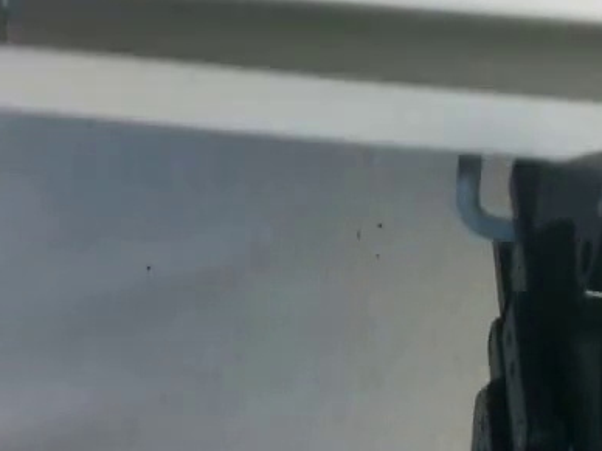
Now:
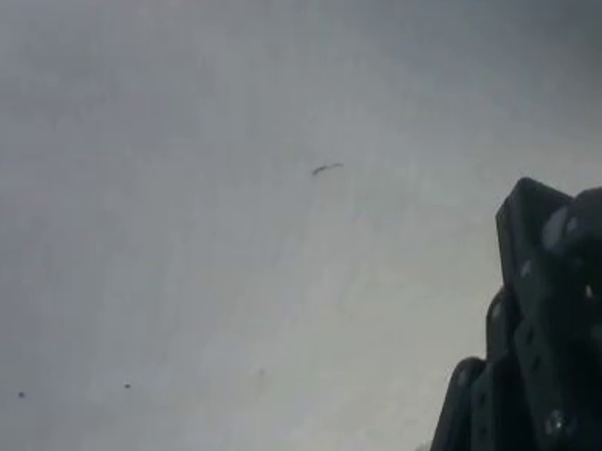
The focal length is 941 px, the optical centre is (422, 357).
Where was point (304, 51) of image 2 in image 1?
out of view
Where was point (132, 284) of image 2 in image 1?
out of view
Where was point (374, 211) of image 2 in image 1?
out of view
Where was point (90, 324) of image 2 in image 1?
out of view
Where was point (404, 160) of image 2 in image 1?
out of view
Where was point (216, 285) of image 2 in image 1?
out of view
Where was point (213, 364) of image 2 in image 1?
out of view
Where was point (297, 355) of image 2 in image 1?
out of view
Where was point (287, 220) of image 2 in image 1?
out of view
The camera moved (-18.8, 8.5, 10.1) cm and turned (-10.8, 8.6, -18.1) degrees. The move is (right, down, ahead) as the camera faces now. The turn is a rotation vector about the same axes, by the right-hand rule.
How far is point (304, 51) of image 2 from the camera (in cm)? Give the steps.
In image 1: out of view, so can't triangulate
Depth ≈ 45.6 cm
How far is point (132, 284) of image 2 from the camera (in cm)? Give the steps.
In image 1: out of view, so can't triangulate
Depth ≈ 51.0 cm
